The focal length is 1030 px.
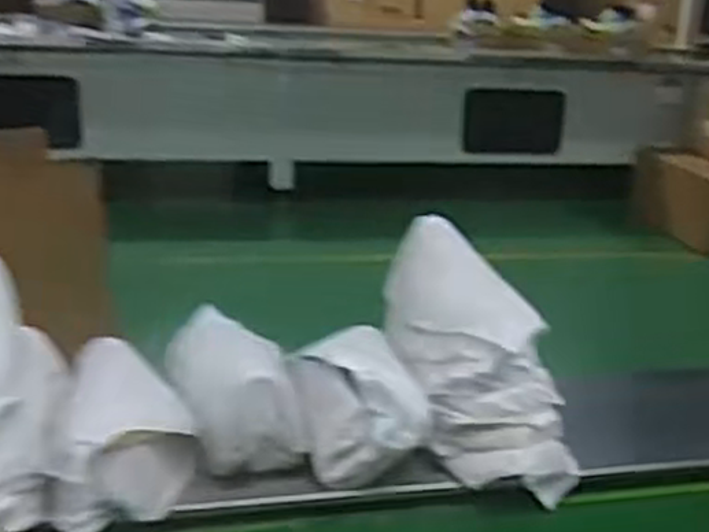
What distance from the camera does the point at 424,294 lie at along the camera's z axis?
107.4 centimetres

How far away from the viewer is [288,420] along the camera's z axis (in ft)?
3.213

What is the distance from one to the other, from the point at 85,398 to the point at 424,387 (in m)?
0.304

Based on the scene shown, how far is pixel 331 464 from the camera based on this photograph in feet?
3.128

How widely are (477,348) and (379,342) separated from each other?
0.128 m

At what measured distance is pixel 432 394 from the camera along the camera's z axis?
95.0 cm

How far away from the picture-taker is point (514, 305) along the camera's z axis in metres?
1.025

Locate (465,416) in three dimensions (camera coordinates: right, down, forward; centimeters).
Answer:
(10.5, 14.3, 96.3)

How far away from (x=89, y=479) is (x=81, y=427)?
0.156 feet

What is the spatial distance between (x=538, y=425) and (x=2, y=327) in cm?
49.5

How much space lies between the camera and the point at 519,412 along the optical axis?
0.953 metres

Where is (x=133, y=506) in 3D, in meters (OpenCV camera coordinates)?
(-0.189, 0.209, 0.904)

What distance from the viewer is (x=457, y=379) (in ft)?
3.096

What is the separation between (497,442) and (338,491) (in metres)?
0.167

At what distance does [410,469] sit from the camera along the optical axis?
98.1 cm

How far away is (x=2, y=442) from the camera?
87.8cm

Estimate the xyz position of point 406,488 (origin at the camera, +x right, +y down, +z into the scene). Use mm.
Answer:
(51, 217, 987)

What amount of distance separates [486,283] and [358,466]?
0.237 metres
